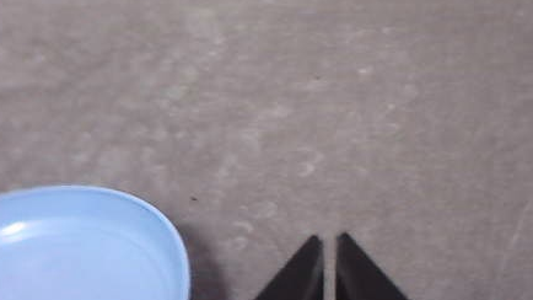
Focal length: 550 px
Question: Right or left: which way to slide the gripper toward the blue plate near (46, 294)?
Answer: left

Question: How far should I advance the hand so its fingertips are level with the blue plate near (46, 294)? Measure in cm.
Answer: 12.6 cm

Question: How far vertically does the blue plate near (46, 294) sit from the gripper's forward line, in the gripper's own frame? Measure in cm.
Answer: down by 11.2 cm

